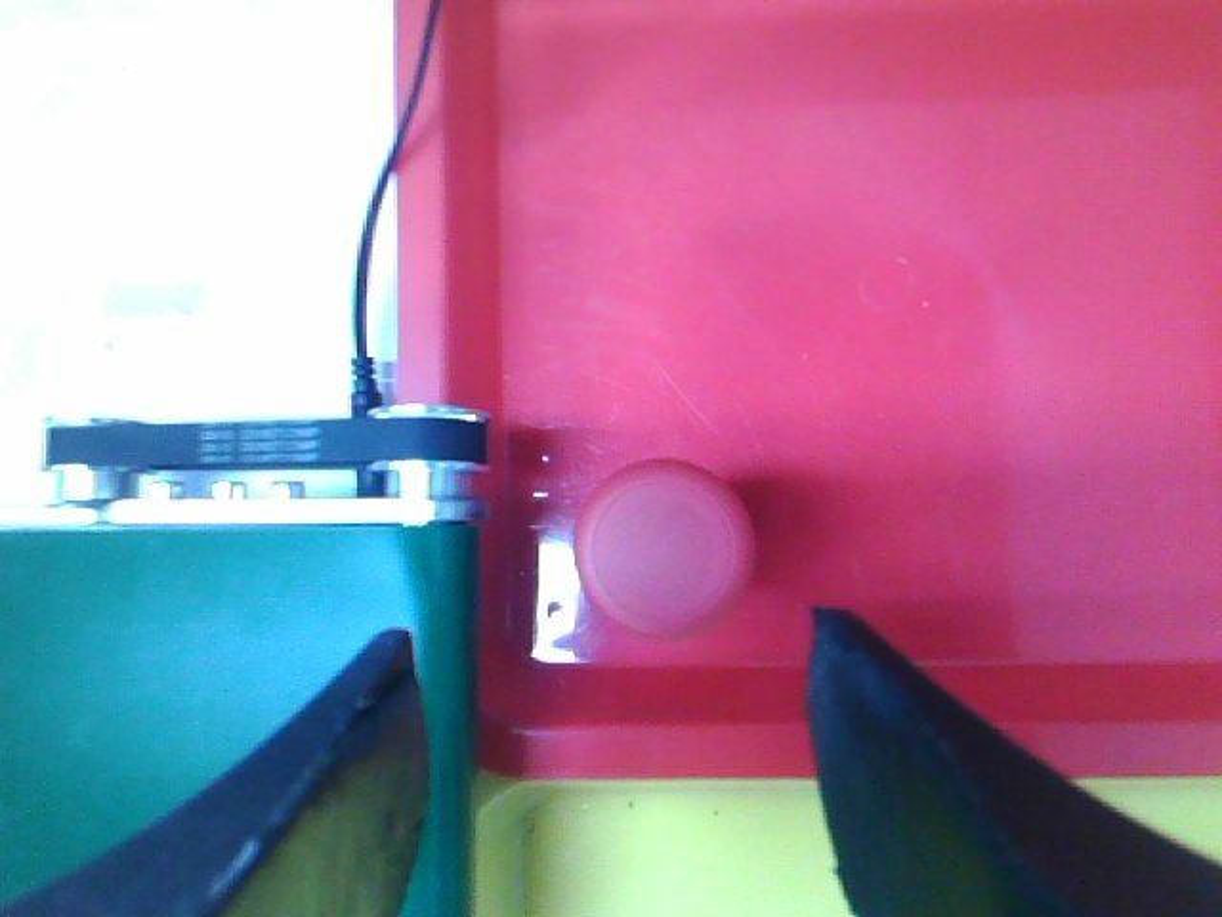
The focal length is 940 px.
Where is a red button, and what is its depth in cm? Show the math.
Position in the image: (663, 547)
Edges: (615, 623), (713, 477)
Apparent size = sqrt((713 - 615)**2 + (623 - 477)**2) = 176 px
Physical size ~ 3.6 cm
Depth = focal length * physical size / apparent size = 940 * 3.6 / 176 = 19.2 cm
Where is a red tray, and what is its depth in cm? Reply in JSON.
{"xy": [917, 289], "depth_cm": 27.3}
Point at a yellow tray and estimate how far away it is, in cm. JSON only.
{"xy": [650, 849], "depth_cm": 26.3}
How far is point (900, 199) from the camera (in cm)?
27.6
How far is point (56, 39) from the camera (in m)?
0.298
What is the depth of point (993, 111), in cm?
27.6
